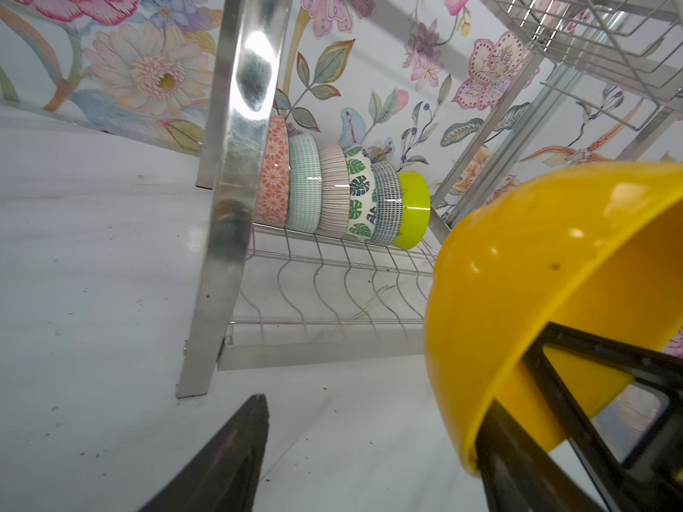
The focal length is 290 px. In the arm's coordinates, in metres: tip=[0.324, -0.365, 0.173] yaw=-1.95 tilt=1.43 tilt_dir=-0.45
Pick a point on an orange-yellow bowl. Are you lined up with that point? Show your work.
Orange-yellow bowl: pixel (542, 275)
Where the gripper would land if lowered vertically: below the image
Error right in the image: about 0.009 m
Error up in the image: about 0.002 m
Image right, in the arm's axes = (cos(yaw), sin(yaw)) = (cos(-1.95), sin(-1.95)) = (-0.370, -0.929)
Image up, in the arm's axes = (-sin(yaw), cos(yaw)) = (0.929, -0.370)
Move = error right * image right + error up * image up = 0.009 * (-0.370, -0.929) + 0.002 * (0.929, -0.370) = (-0.001, -0.009) m
New position = tip + move = (0.324, -0.365) + (-0.001, -0.009) = (0.323, -0.374) m
Distance to move = sqrt((-0.001)^2 + (-0.009)^2) = 0.009 m
Lined up (within 0.02 m)? 0.009 < 0.02, so yes
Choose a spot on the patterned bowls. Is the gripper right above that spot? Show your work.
Patterned bowls: pixel (305, 185)
Where the gripper would land if lowered vertically: below the image
Error right in the image: about -0.045 m
Error up in the image: about 0.237 m
Image right, in the arm's axes = (cos(yaw), sin(yaw)) = (cos(-1.95), sin(-1.95)) = (-0.370, -0.929)
Image up, in the arm's axes = (-sin(yaw), cos(yaw)) = (0.929, -0.370)
Move = error right * image right + error up * image up = -0.045 * (-0.370, -0.929) + 0.237 * (0.929, -0.370) = (0.237, -0.046) m
New position = tip + move = (0.324, -0.365) + (0.237, -0.046) = (0.561, -0.411) m
Distance to move = sqrt(0.237^2 + (-0.046)^2) = 0.241 m
Lined up (within 0.02 m)? 0.241 >= 0.02, so no
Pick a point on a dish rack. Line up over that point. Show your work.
Dish rack: pixel (240, 177)
Where the gripper would land if lowered vertically: below the image
Error right in the image: about -0.076 m
Error up in the image: about 0.090 m
Image right, in the arm's axes = (cos(yaw), sin(yaw)) = (cos(-1.95), sin(-1.95)) = (-0.370, -0.929)
Image up, in the arm's axes = (-sin(yaw), cos(yaw)) = (0.929, -0.370)
Move = error right * image right + error up * image up = -0.076 * (-0.370, -0.929) + 0.090 * (0.929, -0.370) = (0.112, 0.037) m
New position = tip + move = (0.324, -0.365) + (0.112, 0.037) = (0.436, -0.328) m
Distance to move = sqrt(0.112^2 + 0.037^2) = 0.118 m
Already lined up (within 0.02 m)? 0.118 >= 0.02, so no
